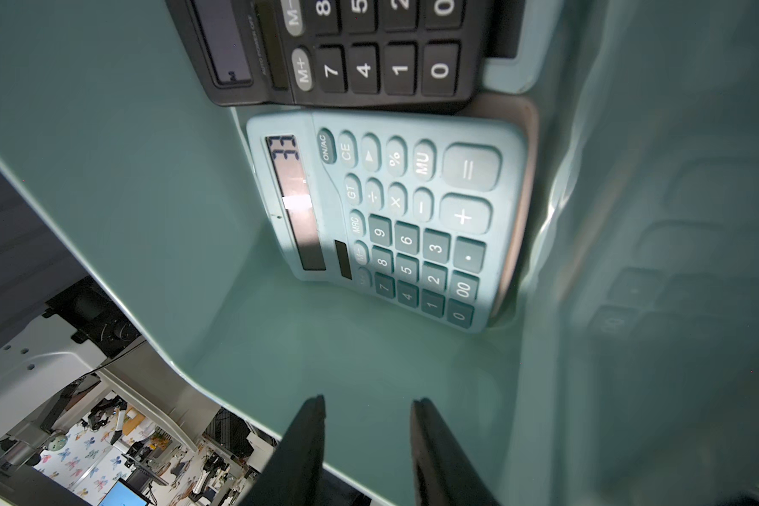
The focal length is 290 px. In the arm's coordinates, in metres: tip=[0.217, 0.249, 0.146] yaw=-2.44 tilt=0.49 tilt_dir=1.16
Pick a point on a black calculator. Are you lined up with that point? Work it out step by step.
Black calculator: at (384, 54)
Going straight down, the gripper lands at: (441, 254)
Offset right in the image ≈ -0.036 m
Offset up in the image ≈ 0.085 m
Image right, in the arm's axes = (cos(yaw), sin(yaw)) = (cos(-2.44), sin(-2.44)) = (-0.764, -0.645)
Image up, in the arm's axes = (-sin(yaw), cos(yaw)) = (0.645, -0.764)
Move = offset right * image right + offset up * image up = -0.036 * (-0.764, -0.645) + 0.085 * (0.645, -0.764) = (0.082, -0.042) m
Target = tip + move = (0.217, 0.249) + (0.082, -0.042) = (0.299, 0.207) m
Length of the move = sqrt(0.082^2 + (-0.042)^2) = 0.092 m
Lined up (within 0.02 m)? 0.092 >= 0.02, so no
